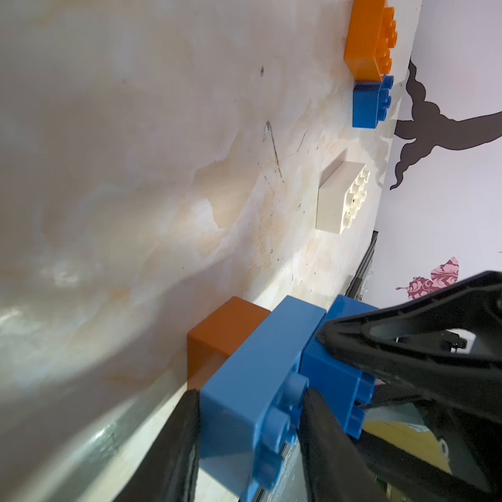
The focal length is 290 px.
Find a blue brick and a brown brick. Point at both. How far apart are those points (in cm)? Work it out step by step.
Blue brick: at (246, 385), depth ≈ 8.2 cm
Brown brick: at (225, 336), depth ≈ 10.1 cm
Difference across the image ≈ 1.0 cm
Depth difference = 10.1 − 8.2 = 1.9 cm
Total distance = √(difference across the image² + depth difference²) = √(1.0² + 1.9²) = 2.1 cm
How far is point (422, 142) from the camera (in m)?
0.574
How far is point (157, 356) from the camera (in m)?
0.090
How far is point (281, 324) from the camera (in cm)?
10.8
